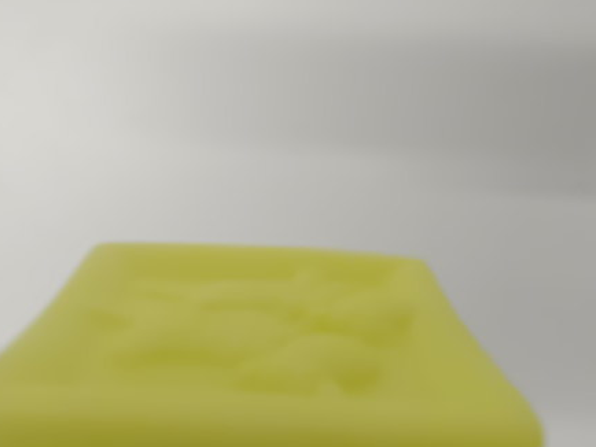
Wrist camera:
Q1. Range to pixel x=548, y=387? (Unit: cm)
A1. 35.0 centimetres from the camera.

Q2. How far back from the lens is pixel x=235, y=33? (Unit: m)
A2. The camera is 0.305 metres from pixel x=235, y=33.

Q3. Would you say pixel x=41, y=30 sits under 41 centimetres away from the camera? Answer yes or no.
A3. yes

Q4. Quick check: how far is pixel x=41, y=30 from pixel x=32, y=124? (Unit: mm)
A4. They're about 41 millimetres apart.

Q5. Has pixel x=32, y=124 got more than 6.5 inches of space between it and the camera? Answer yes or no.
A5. yes

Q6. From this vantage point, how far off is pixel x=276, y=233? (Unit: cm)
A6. That's 32.8 centimetres.

